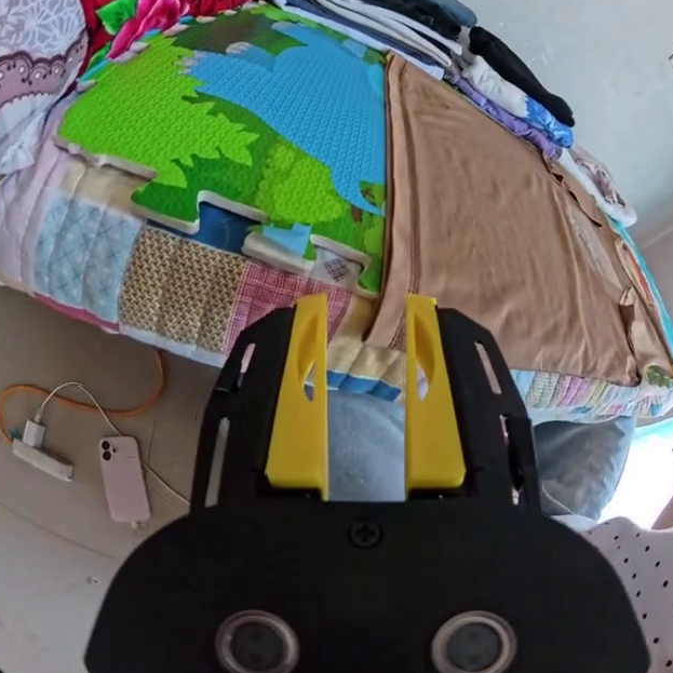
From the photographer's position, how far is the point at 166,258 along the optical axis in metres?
0.19

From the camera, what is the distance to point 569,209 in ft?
1.66

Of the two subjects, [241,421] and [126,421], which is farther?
[126,421]

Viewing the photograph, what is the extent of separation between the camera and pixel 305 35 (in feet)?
1.15

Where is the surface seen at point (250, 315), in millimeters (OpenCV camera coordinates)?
(-63, -14, 218)

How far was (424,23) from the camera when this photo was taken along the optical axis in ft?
1.30

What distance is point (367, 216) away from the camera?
243 mm

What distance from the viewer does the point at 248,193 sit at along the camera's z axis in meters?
0.20

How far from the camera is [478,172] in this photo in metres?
0.37

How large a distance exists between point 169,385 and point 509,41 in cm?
147.6

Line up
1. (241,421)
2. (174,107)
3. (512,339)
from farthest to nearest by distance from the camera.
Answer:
(512,339), (174,107), (241,421)

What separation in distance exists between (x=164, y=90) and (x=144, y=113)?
4.1cm

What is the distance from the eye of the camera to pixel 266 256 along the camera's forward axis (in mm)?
200

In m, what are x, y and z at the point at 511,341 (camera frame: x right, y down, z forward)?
(0.178, 0.010, 0.281)

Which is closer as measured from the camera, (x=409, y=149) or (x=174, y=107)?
(x=174, y=107)

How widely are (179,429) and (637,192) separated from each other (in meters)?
2.22

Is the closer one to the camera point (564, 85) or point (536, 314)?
point (536, 314)

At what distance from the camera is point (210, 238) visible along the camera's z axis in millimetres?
201

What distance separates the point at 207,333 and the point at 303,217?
111 millimetres

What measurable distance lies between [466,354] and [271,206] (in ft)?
0.59

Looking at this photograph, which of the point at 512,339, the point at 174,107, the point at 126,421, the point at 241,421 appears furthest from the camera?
the point at 126,421

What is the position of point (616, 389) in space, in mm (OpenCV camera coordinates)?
(483, 115, 391)

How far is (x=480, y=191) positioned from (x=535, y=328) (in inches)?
7.76
